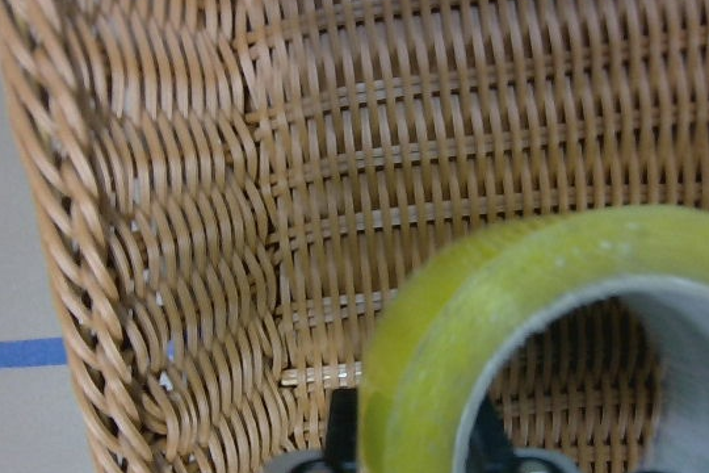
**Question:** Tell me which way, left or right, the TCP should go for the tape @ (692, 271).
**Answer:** Aligning the TCP with the tape @ (692, 271) requires a shift to the right.

